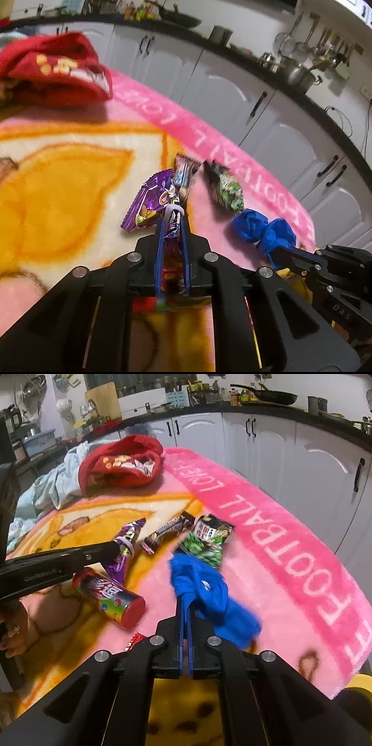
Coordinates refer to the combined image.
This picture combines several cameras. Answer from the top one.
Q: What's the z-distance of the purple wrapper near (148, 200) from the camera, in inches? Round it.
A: 5 in.
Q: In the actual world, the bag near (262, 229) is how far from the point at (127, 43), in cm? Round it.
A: 131 cm.
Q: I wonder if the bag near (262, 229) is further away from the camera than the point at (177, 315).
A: Yes.
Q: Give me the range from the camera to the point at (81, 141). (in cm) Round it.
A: 18 cm.
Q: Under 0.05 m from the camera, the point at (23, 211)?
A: No.
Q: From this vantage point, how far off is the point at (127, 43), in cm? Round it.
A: 86 cm.
